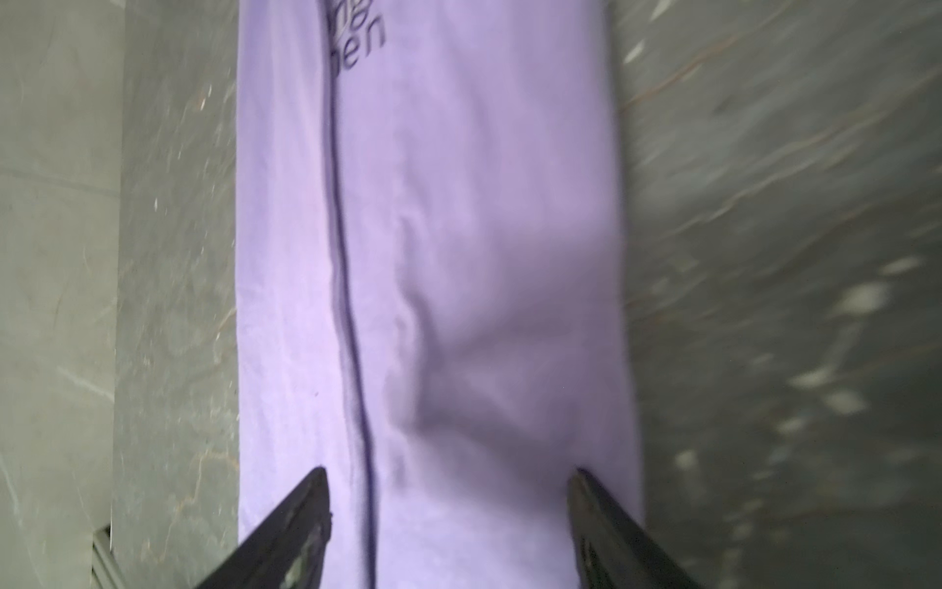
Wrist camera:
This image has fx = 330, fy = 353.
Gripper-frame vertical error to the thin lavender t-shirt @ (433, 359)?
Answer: Up 14mm
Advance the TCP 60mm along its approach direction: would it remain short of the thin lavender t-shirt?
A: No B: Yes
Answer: A: No
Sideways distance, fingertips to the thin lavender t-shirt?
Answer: Left 6mm
